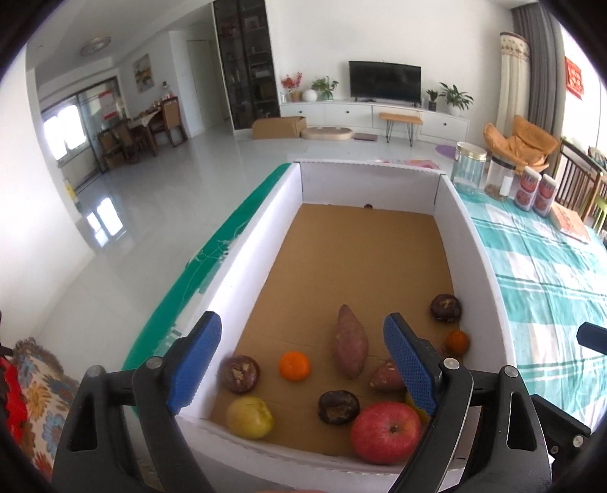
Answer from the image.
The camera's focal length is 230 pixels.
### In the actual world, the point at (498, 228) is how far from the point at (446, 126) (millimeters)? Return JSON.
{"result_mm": 2508}

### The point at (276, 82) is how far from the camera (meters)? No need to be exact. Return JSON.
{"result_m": 2.43}

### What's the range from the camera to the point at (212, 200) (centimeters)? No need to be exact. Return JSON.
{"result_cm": 182}

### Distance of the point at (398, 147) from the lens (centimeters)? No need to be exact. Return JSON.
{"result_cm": 215}

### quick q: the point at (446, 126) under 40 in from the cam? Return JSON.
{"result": false}

